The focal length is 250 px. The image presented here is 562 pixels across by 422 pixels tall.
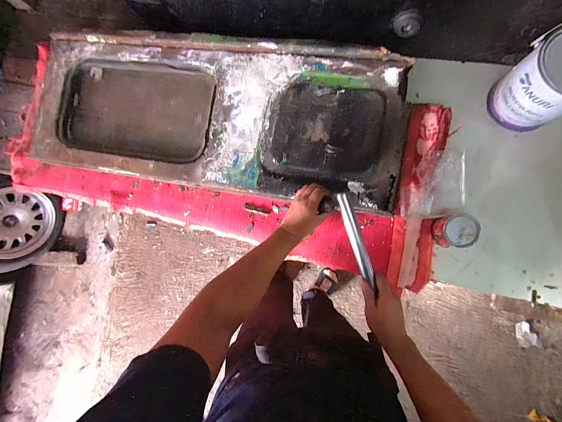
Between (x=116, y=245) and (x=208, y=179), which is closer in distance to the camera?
(x=208, y=179)

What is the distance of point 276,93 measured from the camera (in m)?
0.615

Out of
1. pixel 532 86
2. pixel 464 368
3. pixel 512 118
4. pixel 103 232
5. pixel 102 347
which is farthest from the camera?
pixel 103 232

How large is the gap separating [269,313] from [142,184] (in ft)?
2.493

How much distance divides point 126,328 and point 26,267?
71.9cm

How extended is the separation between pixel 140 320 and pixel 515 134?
5.764 feet

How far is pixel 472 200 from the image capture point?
0.615 metres

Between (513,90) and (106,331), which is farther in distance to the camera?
(106,331)

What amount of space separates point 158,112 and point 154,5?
246 millimetres

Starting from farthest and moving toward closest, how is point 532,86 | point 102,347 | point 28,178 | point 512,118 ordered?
1. point 102,347
2. point 28,178
3. point 512,118
4. point 532,86

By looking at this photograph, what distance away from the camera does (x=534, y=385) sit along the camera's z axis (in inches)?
43.85

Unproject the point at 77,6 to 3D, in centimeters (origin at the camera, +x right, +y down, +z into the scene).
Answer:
(-63.8, -64.3, 77.8)

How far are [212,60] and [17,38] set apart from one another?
81.9 centimetres

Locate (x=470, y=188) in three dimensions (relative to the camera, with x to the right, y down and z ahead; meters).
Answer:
(0.478, -0.058, 0.624)

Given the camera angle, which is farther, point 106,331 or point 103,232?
point 103,232

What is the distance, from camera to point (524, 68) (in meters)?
0.506

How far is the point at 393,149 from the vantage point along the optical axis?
0.559 meters

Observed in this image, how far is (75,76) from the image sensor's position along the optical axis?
70.2 centimetres

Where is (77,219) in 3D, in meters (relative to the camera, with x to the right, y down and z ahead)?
(-1.291, 0.055, 1.576)

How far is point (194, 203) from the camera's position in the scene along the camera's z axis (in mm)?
691

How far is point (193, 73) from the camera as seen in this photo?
0.654 meters

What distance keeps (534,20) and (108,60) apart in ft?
3.311

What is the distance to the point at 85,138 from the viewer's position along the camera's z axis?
0.695 metres
